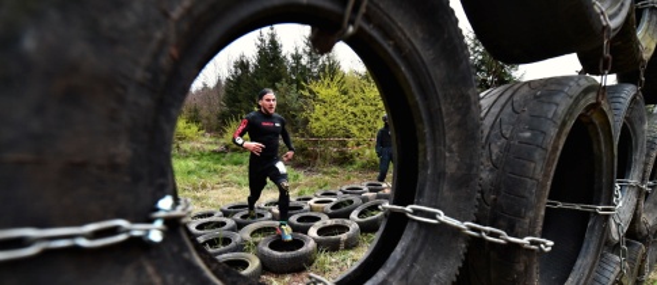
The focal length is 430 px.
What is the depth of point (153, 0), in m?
1.35
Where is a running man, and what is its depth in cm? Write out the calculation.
Pixel: (267, 155)
Opposite edges: (259, 92), (285, 240)
Size in pixels = √((285 - 259)² + (240 - 92)²) = 150 px
Actual size ≈ 172.0 cm
Depth = focal length × actual size / size in pixels = 430 × 172.0 / 150 = 493.1 cm
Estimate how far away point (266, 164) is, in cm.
494.3
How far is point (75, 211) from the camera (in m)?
1.30
